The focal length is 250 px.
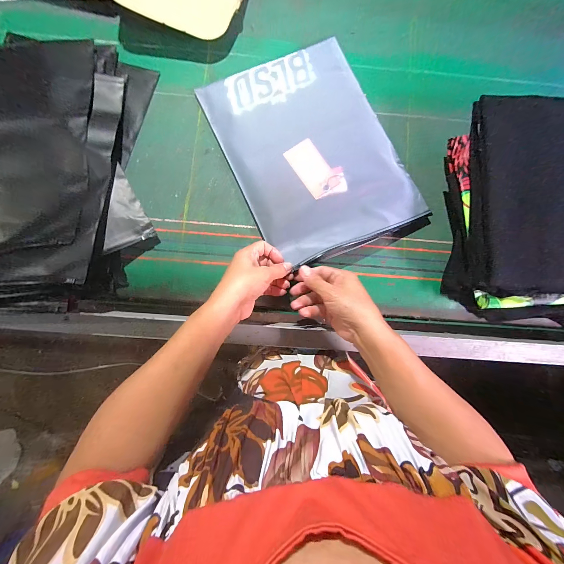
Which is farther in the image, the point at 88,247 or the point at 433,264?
the point at 433,264

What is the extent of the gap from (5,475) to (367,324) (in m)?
0.45

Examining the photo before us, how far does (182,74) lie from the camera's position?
43.2cm

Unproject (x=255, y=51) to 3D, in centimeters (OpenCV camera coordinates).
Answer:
(-4.7, -41.1, 45.4)

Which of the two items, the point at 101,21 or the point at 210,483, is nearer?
the point at 210,483

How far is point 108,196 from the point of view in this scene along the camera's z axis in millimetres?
370

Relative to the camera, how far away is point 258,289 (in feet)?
1.03

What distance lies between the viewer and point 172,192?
15.85 inches

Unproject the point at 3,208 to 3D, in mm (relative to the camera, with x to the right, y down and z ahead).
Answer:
(-404, -106, 370)

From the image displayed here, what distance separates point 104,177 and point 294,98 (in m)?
0.32

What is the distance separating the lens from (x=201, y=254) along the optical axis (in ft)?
1.32

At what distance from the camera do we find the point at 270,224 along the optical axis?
1.282 feet

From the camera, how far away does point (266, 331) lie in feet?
1.30

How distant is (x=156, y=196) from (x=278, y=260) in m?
0.22

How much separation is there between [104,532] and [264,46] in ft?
2.21

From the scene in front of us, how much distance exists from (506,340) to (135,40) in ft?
2.58

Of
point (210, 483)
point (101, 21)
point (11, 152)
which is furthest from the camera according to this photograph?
point (101, 21)

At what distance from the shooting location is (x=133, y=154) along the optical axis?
40.5 centimetres

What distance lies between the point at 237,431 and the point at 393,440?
0.524 ft

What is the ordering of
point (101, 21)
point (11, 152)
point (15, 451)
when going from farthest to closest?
point (101, 21) > point (11, 152) > point (15, 451)

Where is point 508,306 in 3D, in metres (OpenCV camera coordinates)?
(0.310, 0.034, 0.348)

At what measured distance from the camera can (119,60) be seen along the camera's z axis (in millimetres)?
426

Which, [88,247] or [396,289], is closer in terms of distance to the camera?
[88,247]
